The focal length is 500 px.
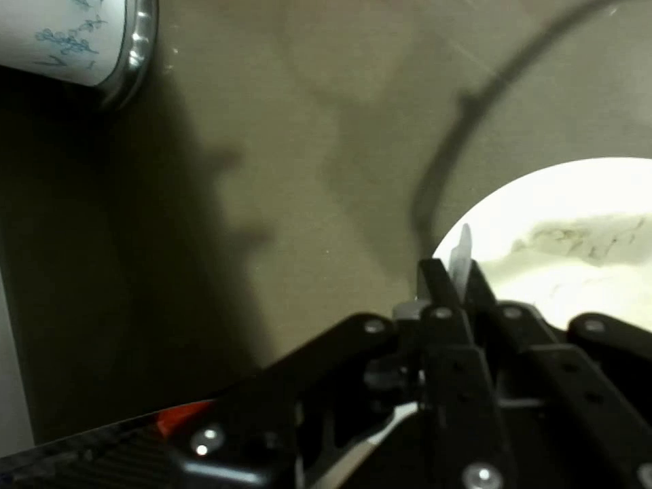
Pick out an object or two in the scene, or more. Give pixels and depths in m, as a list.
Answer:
- handle (461, 261): 0.163 m
- bowl (610, 183): 0.183 m
- paper towel roll (33, 41): 0.462 m

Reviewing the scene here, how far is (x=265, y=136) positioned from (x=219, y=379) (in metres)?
0.208

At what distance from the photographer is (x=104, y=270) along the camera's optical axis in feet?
1.744

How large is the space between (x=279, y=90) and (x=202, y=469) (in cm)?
34.9

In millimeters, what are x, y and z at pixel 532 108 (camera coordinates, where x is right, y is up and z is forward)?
(112, 74, 262)

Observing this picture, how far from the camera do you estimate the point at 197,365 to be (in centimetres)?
45.2

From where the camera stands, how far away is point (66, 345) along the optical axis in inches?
18.86

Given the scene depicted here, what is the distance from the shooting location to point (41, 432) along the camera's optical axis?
0.438m

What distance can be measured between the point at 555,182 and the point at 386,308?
0.502 feet

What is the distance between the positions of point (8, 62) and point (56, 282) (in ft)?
0.680

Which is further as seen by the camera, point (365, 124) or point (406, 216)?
point (365, 124)

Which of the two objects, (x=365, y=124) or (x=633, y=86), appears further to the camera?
(x=365, y=124)

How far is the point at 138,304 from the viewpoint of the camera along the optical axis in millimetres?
519

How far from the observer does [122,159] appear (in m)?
0.547

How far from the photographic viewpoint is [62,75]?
0.507m

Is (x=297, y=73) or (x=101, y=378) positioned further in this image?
(x=101, y=378)

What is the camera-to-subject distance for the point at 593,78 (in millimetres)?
242

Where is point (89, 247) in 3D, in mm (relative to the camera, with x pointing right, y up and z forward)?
(-243, -3, 536)
